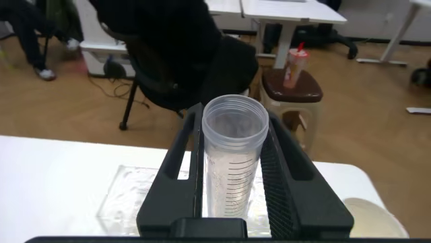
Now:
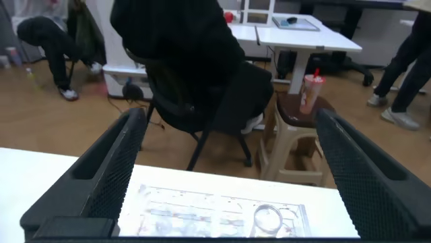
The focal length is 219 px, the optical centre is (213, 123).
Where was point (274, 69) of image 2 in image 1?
[259, 43]
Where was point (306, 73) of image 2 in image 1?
[291, 46]
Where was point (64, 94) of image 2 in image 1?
[41, 73]
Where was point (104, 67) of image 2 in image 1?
[81, 44]
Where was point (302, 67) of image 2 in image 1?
[287, 40]
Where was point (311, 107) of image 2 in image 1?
[295, 81]
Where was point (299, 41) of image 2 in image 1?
[284, 13]
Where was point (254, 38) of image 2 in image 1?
[239, 11]
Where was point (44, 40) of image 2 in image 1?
[10, 14]
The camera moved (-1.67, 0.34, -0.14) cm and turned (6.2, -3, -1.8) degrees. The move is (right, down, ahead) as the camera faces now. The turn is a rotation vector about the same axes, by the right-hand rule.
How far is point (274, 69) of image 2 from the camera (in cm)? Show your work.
Same point in image 1: (259, 43)
Lens distortion: small
Corrected for the turn = (259, 43) rotated by (-6.2, 3, 1.8) degrees = (272, 70)
Shift in x = 272 - 274 = -2 px, too small to triangulate
Depth by eye ≈ 256.6 cm
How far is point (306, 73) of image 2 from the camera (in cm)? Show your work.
Same point in image 1: (291, 46)
Lens distortion: small
Corrected for the turn = (291, 46) rotated by (-6.2, 3, 1.8) degrees = (304, 73)
Shift in x = 304 - 306 = -2 px, too small to triangulate
Depth by eye ≈ 276.6 cm
